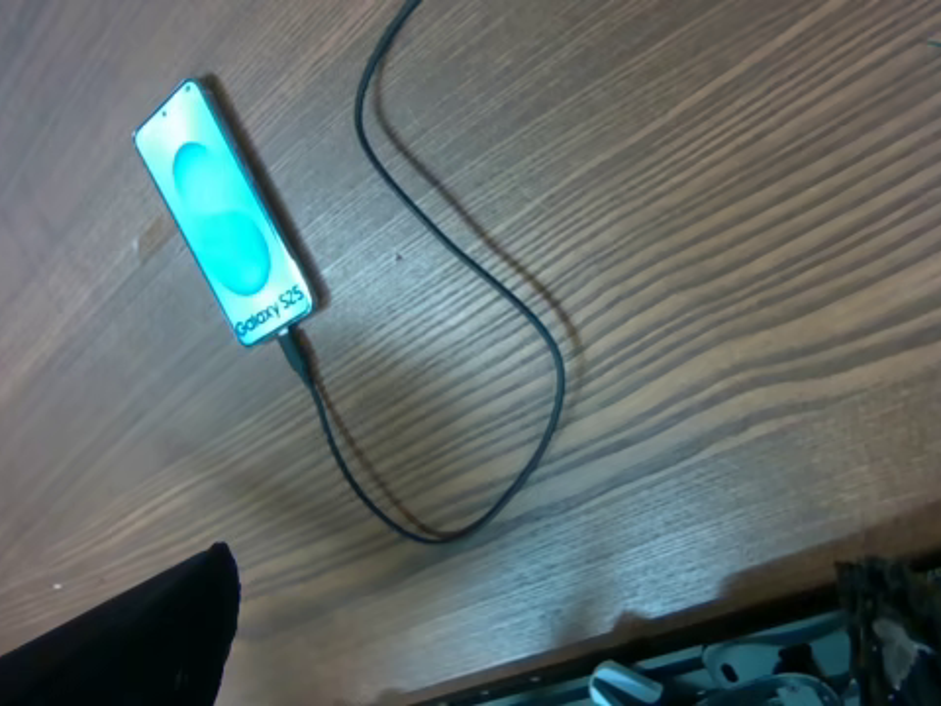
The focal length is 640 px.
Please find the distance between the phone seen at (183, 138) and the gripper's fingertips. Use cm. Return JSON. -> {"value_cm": 37.7}
